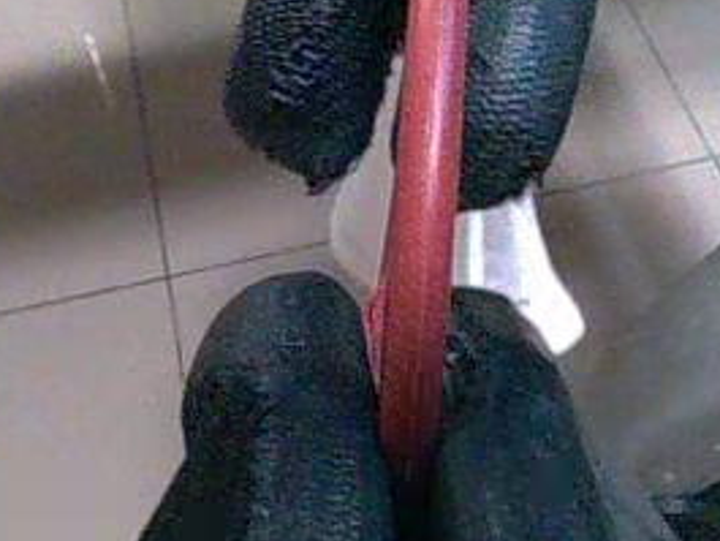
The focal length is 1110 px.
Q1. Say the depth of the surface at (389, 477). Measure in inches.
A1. 2.9

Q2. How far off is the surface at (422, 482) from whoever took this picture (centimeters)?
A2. 7.6

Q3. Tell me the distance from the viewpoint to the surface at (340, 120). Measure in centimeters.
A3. 9.7

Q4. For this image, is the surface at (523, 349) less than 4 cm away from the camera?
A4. no

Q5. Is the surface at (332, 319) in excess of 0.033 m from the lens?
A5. yes

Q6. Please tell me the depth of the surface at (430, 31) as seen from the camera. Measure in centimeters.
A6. 7.6

